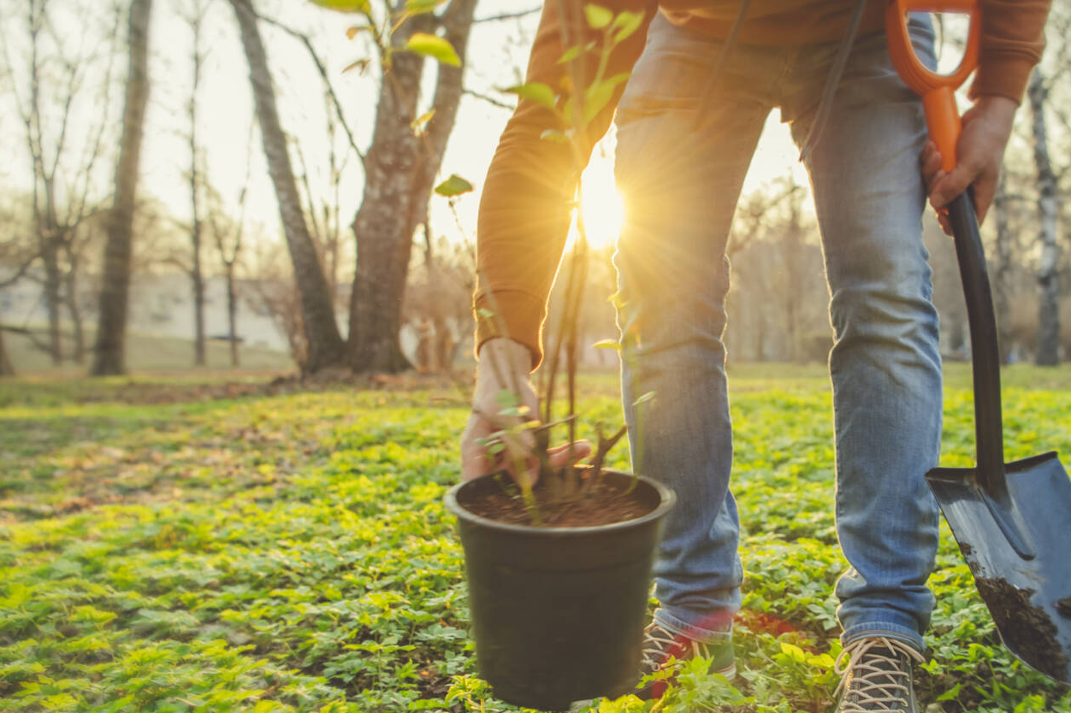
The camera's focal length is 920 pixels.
Q1. Would the black plastic plant pot @ (x=558, y=598) make it through a 0.3 meters-wide passage?
1: Yes
2: No
A1. 1

Q2. Any idea how wide the black shovel shaft is?
1: 0.054 meters
2: 0.033 meters
A2. 2

Q3. The orange d-handle grip or the black plastic plant pot @ (x=558, y=598): which one is nearer the camera?
1: the orange d-handle grip
2: the black plastic plant pot
A3. 2

Q4. What's the depth of the black shovel shaft in this frame?
1: 0.383 meters
2: 1.094 meters
3: 0.648 meters
A4. 2

